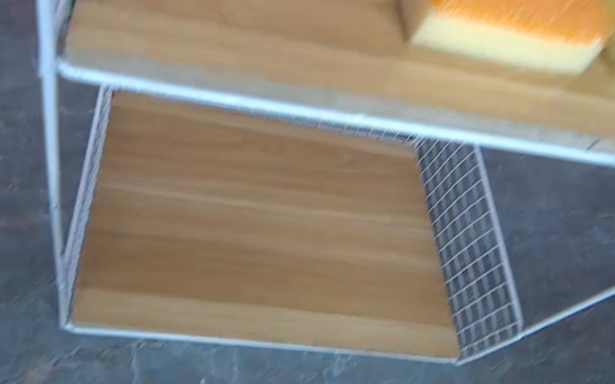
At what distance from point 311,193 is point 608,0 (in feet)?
0.856

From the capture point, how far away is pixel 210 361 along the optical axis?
349 mm

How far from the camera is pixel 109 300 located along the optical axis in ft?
1.071

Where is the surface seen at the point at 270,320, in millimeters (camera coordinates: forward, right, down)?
(365, -30, 86)

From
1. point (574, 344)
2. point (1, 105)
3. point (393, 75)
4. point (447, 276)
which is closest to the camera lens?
point (393, 75)

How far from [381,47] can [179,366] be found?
10.06 inches

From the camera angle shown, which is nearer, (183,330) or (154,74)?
(154,74)

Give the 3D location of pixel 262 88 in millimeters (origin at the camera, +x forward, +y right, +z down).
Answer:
(151, -15, -29)

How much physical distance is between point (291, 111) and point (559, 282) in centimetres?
43.4

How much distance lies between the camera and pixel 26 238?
33.7 cm

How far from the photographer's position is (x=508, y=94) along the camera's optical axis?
18.4 centimetres

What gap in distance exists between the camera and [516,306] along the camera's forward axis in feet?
1.203

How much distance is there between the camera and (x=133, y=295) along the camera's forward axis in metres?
0.334

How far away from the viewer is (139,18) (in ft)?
0.478

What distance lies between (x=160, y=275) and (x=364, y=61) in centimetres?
23.9

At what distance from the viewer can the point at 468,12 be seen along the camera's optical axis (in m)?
0.171

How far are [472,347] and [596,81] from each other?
0.249m

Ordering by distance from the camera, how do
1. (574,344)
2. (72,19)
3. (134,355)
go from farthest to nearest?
(574,344), (134,355), (72,19)

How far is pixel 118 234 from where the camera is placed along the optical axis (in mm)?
350

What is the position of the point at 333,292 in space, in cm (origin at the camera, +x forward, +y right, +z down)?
(39.7, 1.7, 7.1)

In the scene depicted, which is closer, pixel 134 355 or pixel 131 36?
pixel 131 36

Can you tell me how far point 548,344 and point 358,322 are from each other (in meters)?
0.184

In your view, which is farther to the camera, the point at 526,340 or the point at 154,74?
the point at 526,340
